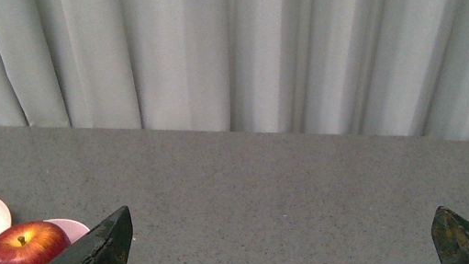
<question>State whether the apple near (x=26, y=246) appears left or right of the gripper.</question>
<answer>Left</answer>
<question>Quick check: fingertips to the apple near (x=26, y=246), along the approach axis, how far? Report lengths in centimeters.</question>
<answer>17.2 cm</answer>
